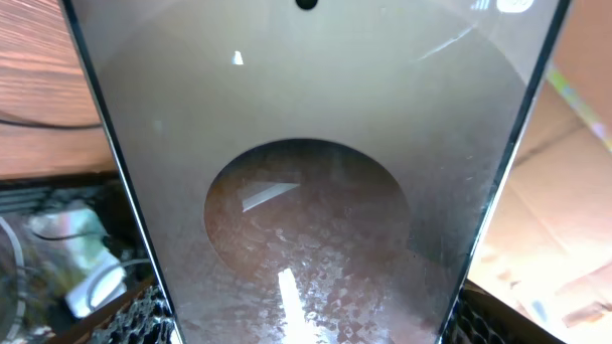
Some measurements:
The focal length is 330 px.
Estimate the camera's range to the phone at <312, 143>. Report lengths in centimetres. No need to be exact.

6

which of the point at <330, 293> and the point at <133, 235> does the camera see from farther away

point at <133, 235>

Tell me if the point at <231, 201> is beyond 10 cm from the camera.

no

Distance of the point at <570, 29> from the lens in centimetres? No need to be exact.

59

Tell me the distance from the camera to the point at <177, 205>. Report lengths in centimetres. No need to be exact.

7

